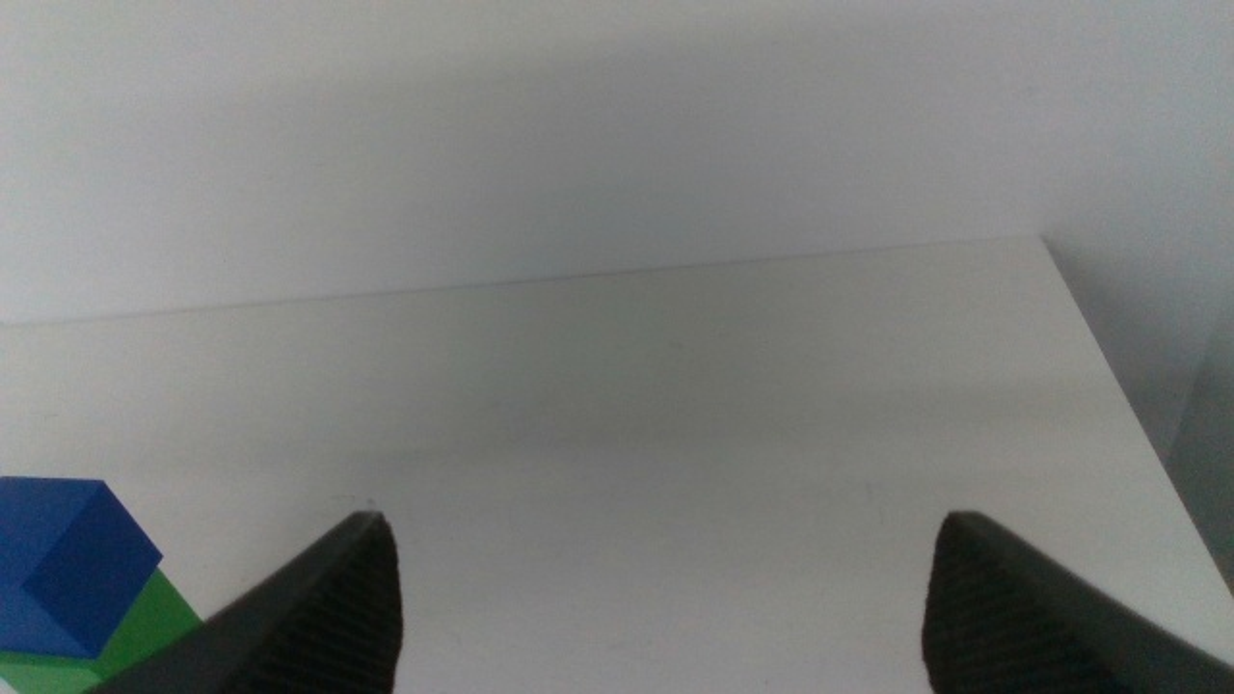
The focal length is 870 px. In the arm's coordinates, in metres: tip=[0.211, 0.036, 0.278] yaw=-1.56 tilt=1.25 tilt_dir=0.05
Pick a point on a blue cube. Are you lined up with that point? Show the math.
Blue cube: at (80, 556)
Going straight down, the gripper lands: below the image
Gap right in the image ≈ -0.233 m
Gap up in the image ≈ 0.137 m
Image right, in the arm's axes = (cos(yaw), sin(yaw)) = (cos(-1.56), sin(-1.56)) = (0.011, -1.000)
Image up, in the arm's axes = (-sin(yaw), cos(yaw)) = (1.000, 0.011)
Move = gap right * image right + gap up * image up = -0.233 * (0.011, -1.000) + 0.137 * (1.000, 0.011) = (0.134, 0.235) m
Target = tip + move = (0.211, 0.036) + (0.134, 0.235) = (0.345, 0.271) m
Distance to move = sqrt(0.134^2 + 0.235^2) = 0.271 m
Lined up (within 0.02 m)? 0.271 >= 0.02, so no
